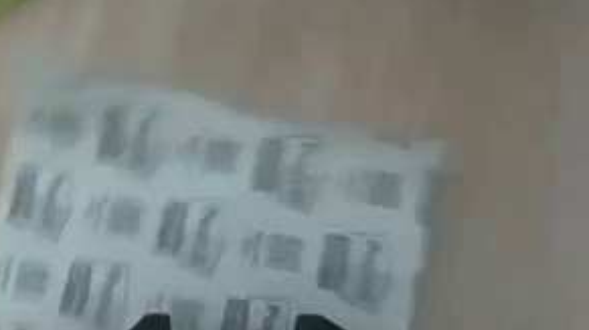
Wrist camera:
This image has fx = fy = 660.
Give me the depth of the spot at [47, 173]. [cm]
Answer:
12.4 cm
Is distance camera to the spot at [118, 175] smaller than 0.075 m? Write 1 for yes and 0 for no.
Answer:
0
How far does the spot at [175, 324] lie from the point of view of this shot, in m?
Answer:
0.112 m
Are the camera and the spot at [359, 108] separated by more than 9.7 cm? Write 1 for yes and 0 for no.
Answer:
1
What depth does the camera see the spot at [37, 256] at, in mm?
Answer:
117 mm
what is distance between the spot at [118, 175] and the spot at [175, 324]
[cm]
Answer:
3.2 cm
